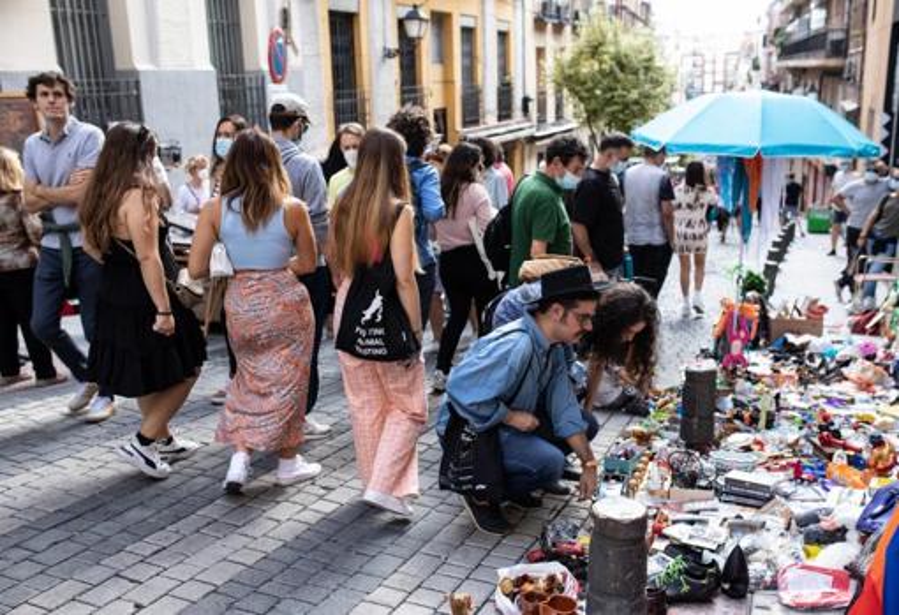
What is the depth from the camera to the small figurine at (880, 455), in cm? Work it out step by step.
Edges: (882, 435), (882, 476)
True size parallel to the image plane ≈ 22.2 cm
Size in pixels = 476 − 435 = 41 px
Focal length ≈ 860 px
Distance = focal length × true size / size in pixels = 860 × 22.2 / 41 = 465.7 cm
